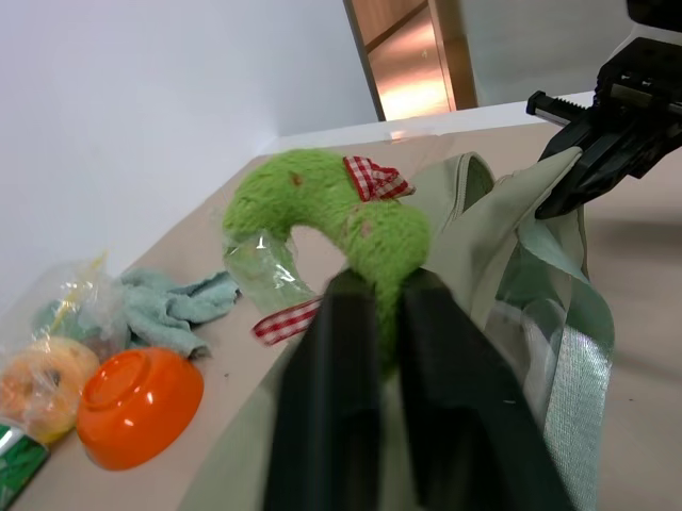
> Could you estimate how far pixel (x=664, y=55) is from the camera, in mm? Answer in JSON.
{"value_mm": 208}
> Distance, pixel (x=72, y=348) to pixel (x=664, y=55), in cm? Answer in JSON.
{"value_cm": 46.8}
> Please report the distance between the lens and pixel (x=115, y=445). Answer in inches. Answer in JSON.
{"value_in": 12.6}
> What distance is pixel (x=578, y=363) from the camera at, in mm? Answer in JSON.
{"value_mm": 223}
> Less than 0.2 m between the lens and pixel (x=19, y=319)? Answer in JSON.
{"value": false}
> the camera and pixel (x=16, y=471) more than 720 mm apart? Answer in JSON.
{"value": false}
